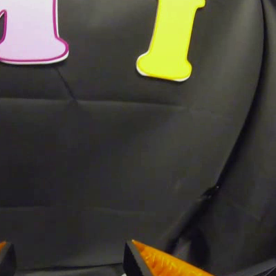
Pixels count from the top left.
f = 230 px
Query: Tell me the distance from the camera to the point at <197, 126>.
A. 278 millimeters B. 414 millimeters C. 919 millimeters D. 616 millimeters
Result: D
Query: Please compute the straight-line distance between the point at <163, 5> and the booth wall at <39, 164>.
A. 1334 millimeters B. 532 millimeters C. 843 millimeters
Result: B
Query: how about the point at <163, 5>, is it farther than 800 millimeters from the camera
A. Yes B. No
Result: B
